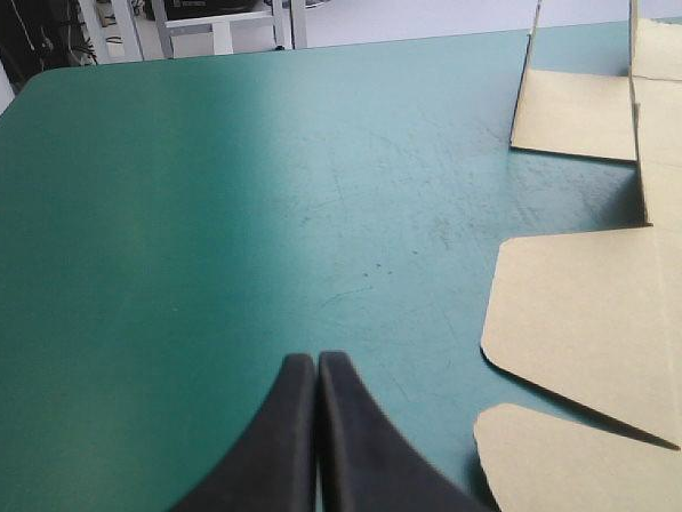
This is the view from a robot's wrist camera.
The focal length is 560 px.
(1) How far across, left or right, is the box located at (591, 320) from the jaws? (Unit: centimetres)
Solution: 17.1 right
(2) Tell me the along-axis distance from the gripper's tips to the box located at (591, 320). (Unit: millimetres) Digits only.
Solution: 206
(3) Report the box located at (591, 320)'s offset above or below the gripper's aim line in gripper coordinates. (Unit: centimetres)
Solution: 9.4 down
